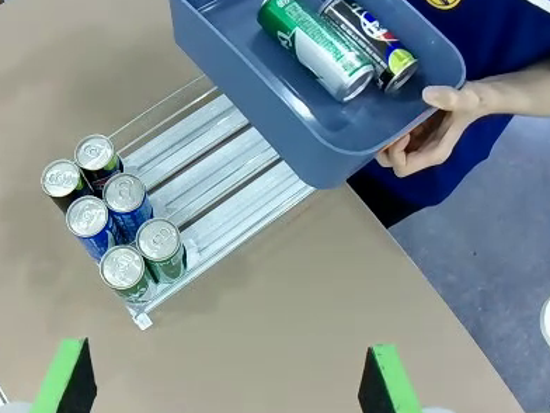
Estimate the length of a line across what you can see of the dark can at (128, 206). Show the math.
Real span ≈ 4.5 cm
Endpoints: (113, 214), (147, 198)
Apparent span = sqrt((147 - 113)^2 + (214 - 198)^2) = 38 px
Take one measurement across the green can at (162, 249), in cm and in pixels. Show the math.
Real span ≈ 4.5 cm
Endpoints: (145, 259), (180, 240)
Apparent span = sqrt((180 - 145)^2 + (259 - 240)^2) = 40 px
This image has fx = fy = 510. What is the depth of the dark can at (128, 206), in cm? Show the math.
Distance from the camera = focal length * real span / apparent span = 510 * 4.5 / 38 = 60.4 cm
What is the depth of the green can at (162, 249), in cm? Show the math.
Distance from the camera = focal length * real span / apparent span = 510 * 4.5 / 40 = 57.4 cm
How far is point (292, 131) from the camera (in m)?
0.452
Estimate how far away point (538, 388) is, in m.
1.492
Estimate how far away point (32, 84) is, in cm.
82.1
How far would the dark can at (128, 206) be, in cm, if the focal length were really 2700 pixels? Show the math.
Distance from the camera = focal length * real span / apparent span = 2700 * 4.5 / 38 = 319.7 cm
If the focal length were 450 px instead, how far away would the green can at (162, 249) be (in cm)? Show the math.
Distance from the camera = focal length * real span / apparent span = 450 * 4.5 / 40 = 50.6 cm
